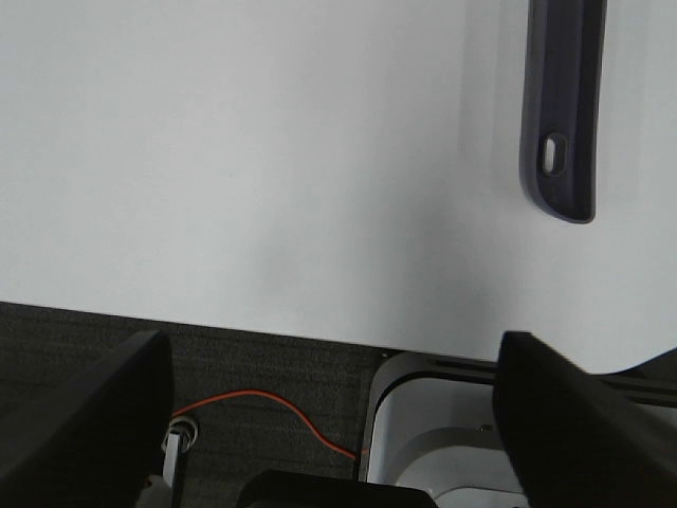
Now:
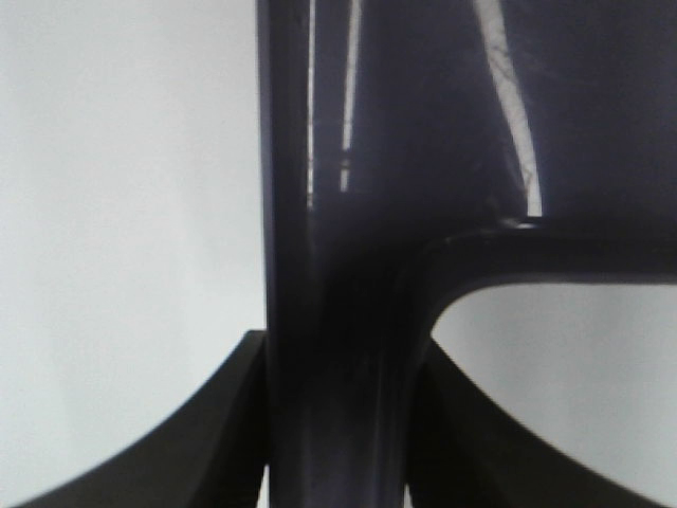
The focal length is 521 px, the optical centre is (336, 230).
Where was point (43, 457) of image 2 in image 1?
[64, 131]
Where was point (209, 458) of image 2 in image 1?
on the gripper
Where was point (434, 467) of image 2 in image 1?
on the gripper
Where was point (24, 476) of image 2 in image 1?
[32, 152]
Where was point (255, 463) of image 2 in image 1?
on the gripper
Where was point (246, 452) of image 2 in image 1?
on the gripper
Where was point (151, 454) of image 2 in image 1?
on the gripper
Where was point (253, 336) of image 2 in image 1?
on the gripper
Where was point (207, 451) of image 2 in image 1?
on the gripper
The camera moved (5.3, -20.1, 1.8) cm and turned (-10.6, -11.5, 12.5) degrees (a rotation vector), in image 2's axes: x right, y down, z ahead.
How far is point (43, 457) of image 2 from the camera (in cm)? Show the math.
Same point in image 1: (64, 131)
Lens distortion: small
With the camera's turn undone = (64, 131) rotated by (10.6, 11.5, -12.5) degrees = (153, 89)
Parallax in y = 89 - 457 = -368 px
Pixels from centre = 89 - 230 = -141 px
Depth = (focal length * move down - pixels from centre * move ahead) / parallax = (521 * (-20.1) - (-141) * 1.8) / (-368) = (-10472.1 - (-253.8)) / (-368) = -10218.3 / (-368) = 27.8 cm
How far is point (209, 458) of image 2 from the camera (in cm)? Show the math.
Same point in image 1: it moves with the camera, so can't triangulate
Estimated depth ≈ 6.9 cm
